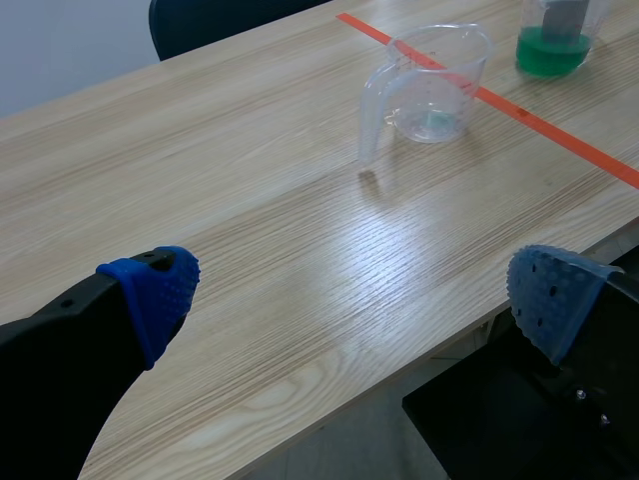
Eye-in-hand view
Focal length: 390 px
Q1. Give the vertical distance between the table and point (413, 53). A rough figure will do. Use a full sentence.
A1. Point (413, 53) is 6 centimeters above the table.

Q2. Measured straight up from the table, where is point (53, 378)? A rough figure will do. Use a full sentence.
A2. Point (53, 378) is 20 centimeters above the table.

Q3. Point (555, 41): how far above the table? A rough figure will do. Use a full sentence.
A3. Point (555, 41) is 4 centimeters above the table.

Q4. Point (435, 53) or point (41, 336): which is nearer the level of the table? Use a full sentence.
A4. The one that's lower is point (435, 53).

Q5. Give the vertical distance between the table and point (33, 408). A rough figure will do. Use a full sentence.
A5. Relative to the table, the height of point (33, 408) is 20 centimeters.

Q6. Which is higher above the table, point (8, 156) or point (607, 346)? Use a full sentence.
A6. The one that's higher is point (607, 346).

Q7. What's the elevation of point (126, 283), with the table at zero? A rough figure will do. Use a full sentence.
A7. Point (126, 283) is 20 centimeters above the table.

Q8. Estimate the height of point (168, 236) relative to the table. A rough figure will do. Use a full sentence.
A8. Point (168, 236) is 0 centimeters above the table.

